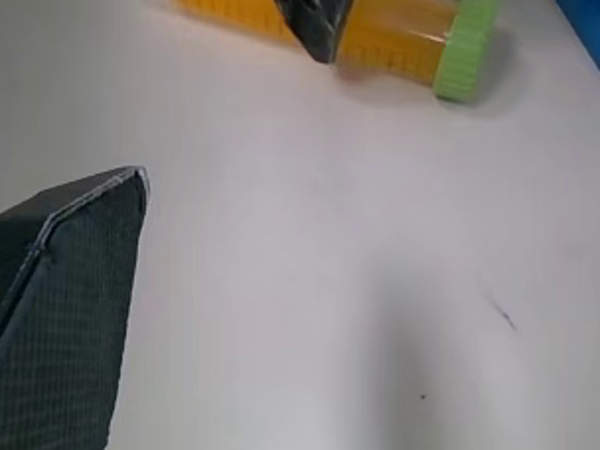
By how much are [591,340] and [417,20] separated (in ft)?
0.341

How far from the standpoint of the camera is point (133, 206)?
0.097 meters

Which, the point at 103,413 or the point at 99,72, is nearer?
the point at 103,413

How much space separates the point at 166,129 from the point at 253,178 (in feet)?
0.095

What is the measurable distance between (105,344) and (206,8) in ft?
0.573

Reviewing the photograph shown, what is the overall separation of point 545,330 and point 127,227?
13.1 cm

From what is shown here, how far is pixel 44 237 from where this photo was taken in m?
0.075

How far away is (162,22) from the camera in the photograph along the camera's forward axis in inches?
9.56

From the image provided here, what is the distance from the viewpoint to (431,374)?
0.185m

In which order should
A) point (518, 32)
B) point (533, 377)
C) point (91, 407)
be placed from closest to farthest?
point (91, 407) → point (533, 377) → point (518, 32)

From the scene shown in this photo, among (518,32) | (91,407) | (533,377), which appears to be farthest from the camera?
(518,32)

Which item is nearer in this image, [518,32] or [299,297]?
[299,297]

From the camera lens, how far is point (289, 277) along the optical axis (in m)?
0.196

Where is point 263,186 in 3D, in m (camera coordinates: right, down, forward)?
(-0.009, -0.011, 0.211)

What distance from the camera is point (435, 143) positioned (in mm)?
228

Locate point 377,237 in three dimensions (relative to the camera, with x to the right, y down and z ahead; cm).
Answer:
(2.1, 0.3, 20.5)

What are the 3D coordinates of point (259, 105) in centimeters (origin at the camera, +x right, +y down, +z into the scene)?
(-1.2, -3.5, 22.8)

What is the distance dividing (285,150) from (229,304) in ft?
0.166

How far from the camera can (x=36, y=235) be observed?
0.075 metres

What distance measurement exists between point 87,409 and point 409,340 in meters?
0.118

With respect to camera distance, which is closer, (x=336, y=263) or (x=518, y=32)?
(x=336, y=263)

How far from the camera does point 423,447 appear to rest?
17.5 centimetres

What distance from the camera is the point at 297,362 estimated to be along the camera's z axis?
183 millimetres
